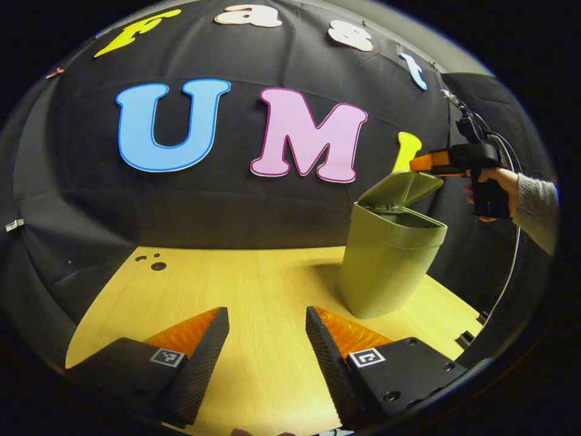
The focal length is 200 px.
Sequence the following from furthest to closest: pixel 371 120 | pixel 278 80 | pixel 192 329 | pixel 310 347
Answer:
pixel 371 120 → pixel 278 80 → pixel 310 347 → pixel 192 329

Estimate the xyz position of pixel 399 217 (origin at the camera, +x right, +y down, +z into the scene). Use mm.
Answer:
(313, -3, 494)

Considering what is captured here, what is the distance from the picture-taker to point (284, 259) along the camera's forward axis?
644mm

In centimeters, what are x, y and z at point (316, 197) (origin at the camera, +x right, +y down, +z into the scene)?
(8.4, -7.6, 61.6)

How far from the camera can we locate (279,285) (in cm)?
50.2

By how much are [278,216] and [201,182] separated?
0.264 meters

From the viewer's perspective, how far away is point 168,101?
12.89 inches

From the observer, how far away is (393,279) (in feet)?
1.114

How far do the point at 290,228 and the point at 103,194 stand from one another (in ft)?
2.057

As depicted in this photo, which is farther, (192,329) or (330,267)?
(330,267)

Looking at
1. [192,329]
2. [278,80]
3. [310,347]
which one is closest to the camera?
[192,329]

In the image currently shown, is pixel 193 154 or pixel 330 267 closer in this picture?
pixel 193 154

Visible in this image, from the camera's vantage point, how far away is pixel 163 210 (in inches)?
18.76

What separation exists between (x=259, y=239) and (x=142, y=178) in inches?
16.95

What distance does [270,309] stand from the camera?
1.328ft

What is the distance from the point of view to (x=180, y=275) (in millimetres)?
461

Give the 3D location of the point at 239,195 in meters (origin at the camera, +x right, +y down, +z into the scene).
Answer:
(-0.145, -0.072, 0.534)

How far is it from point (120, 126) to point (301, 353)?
73.8cm

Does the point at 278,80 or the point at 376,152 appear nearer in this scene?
the point at 278,80

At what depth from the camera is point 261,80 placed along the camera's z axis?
1.256ft

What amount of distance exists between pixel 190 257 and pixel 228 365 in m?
0.429

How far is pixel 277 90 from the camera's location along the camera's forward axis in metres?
0.410

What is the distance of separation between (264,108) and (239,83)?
104mm
